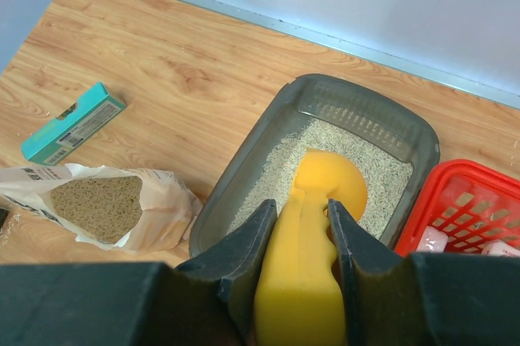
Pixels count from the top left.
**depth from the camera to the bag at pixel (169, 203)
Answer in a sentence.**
The distance from the camera to the bag at pixel (169, 203) is 396 millimetres.

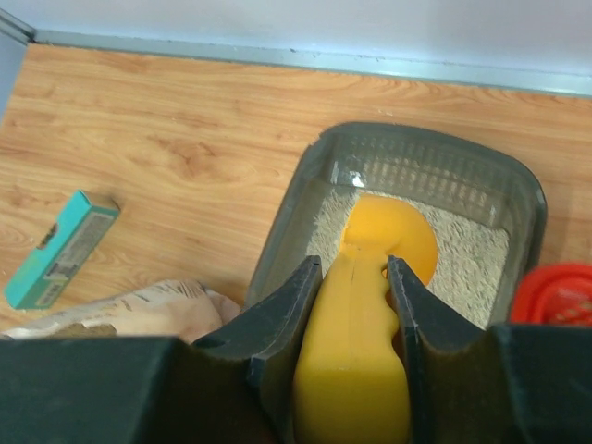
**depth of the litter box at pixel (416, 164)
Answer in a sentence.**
The distance from the camera to the litter box at pixel (416, 164) is 399 millimetres.

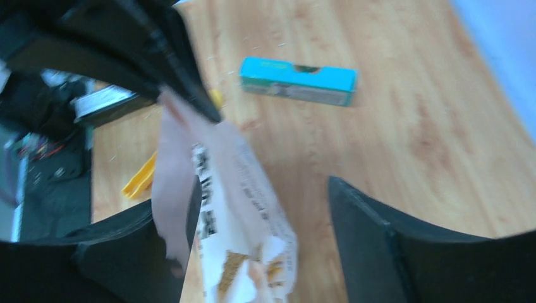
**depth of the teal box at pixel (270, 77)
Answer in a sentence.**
The distance from the camera to the teal box at pixel (270, 77) is 439 millimetres.

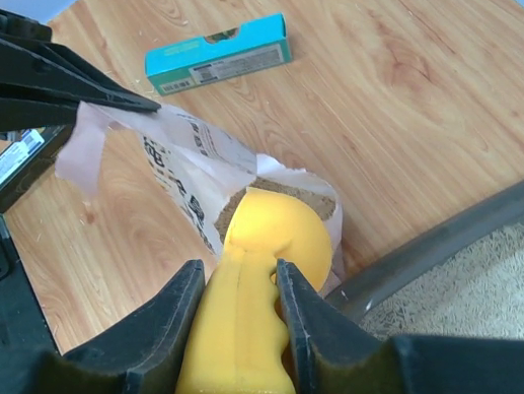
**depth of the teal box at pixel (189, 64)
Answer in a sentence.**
The distance from the camera to the teal box at pixel (189, 64) is 552 millimetres.

